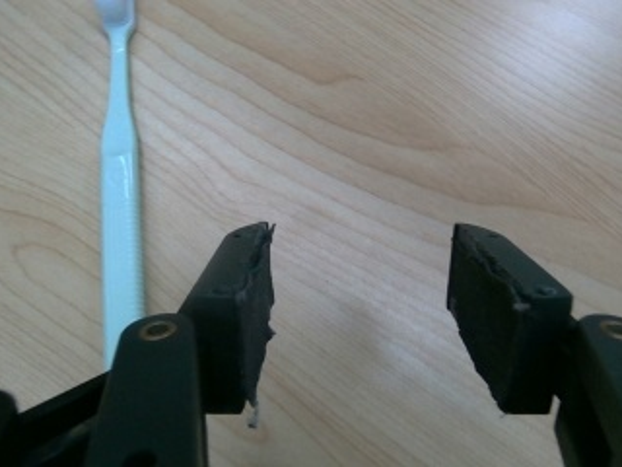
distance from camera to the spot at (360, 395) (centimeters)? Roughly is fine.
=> 14 cm
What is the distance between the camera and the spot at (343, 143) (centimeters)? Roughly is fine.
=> 17 cm
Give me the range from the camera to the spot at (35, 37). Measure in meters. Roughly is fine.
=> 0.17 m
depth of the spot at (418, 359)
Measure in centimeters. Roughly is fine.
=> 14 cm
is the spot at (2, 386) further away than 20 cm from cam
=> No
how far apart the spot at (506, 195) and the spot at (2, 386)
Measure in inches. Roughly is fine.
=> 7 in
